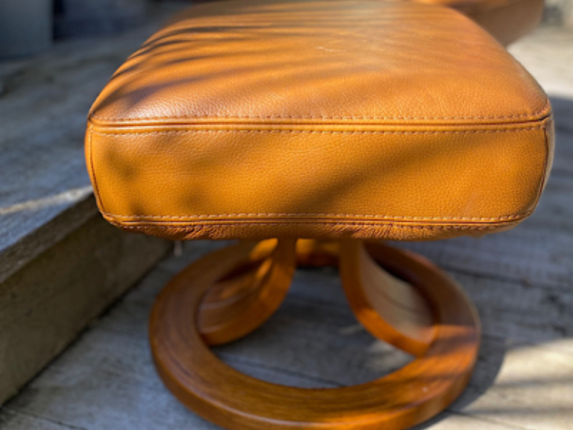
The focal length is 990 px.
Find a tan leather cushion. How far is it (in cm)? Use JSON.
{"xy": [318, 123], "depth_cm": 102.2}
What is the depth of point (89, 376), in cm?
137.7
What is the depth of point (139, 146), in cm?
102.3
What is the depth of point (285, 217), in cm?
106.3
